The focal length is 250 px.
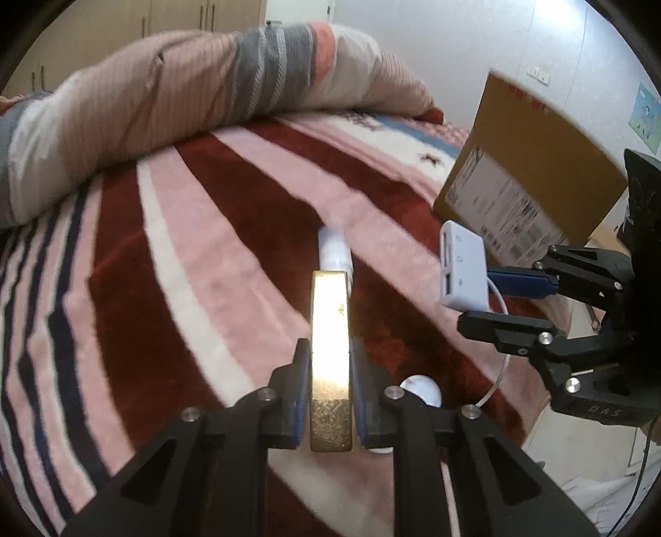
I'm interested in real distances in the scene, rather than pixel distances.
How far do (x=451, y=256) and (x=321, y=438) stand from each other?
0.111 meters

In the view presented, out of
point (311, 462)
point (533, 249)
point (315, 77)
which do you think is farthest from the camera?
point (315, 77)

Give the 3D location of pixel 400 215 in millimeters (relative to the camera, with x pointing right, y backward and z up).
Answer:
(74, -249, 66)

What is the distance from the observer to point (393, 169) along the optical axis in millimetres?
323

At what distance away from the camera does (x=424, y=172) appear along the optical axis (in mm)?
336

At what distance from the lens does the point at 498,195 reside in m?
0.189

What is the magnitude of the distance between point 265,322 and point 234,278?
1.73 inches

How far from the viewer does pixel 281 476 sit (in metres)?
0.107

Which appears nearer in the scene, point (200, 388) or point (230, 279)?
point (200, 388)

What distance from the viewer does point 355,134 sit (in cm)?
40.8

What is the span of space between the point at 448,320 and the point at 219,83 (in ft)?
1.558

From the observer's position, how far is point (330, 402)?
10.2 centimetres

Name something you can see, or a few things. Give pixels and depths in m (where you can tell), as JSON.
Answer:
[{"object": "shiny gold bar", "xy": [329, 327], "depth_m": 0.116}, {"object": "white cylinder", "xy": [334, 250], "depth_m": 0.184}, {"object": "bed", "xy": [207, 230], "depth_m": 0.209}, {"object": "cardboard box", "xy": [533, 164]}, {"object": "rolled striped quilt", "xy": [186, 95], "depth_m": 0.285}]

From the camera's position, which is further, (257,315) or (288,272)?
(288,272)

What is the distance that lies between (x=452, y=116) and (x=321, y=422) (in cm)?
219.9

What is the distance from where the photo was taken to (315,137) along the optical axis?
37.0 centimetres

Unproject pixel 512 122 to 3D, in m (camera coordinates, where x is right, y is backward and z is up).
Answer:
(0.152, -0.137, 0.130)

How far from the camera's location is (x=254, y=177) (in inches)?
10.66
